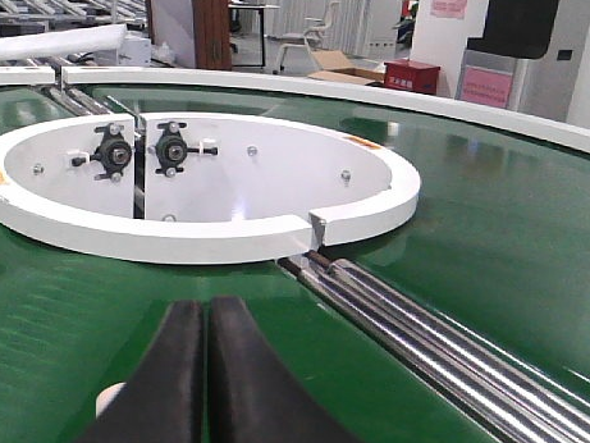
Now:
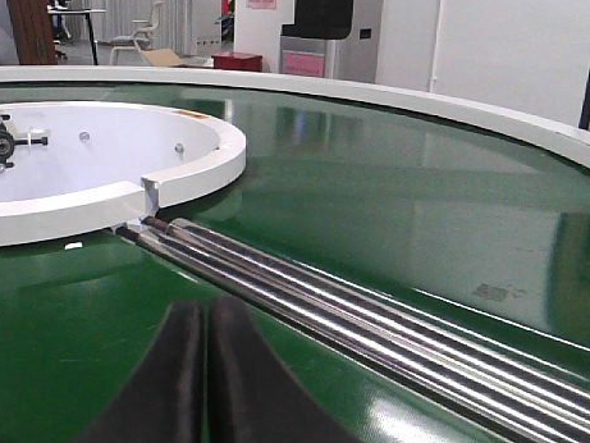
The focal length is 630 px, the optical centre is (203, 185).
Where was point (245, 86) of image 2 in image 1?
[421, 110]
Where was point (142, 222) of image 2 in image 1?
[304, 255]
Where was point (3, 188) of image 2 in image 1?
[172, 191]
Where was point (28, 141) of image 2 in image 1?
[200, 150]
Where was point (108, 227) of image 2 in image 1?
[272, 259]
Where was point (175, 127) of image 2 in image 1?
[345, 154]
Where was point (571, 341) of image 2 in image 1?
out of view
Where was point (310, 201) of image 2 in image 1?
[483, 258]
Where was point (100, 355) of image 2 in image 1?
hidden
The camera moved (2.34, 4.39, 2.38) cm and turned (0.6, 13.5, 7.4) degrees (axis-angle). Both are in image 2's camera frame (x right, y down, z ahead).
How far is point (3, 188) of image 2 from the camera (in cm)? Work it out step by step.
Match in image 1: (172, 191)
Lens distortion: small
Without the rotation = (172, 191) rotated by (-0.6, -13.5, -7.4) degrees = (21, 212)
Shift in y = 212 - 188 = 24 px
Pixels from centre = 212 - 185 = 27 px
Depth = (focal length × move down - pixels from centre × move ahead) / shift = (630 × 4.39 - 27 × 2.38) / 24 = (2765.7 - 64.26) / 24 = 2701.44 / 24 = 112.6 cm
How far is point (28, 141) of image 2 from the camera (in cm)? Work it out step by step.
Match in image 1: (200, 150)
Lens distortion: small
Without the rotation = (200, 150) rotated by (-0.6, -13.5, -7.4) degrees = (45, 166)
Shift in y = 166 - 141 = 25 px
Pixels from centre = 166 - 185 = -19 px
Depth = (focal length × move down - pixels from centre × move ahead) / shift = (630 × 4.39 - (-19) × 2.38) / 25 = (2765.7 - (-45.22)) / 25 = 2810.92 / 25 = 112.4 cm
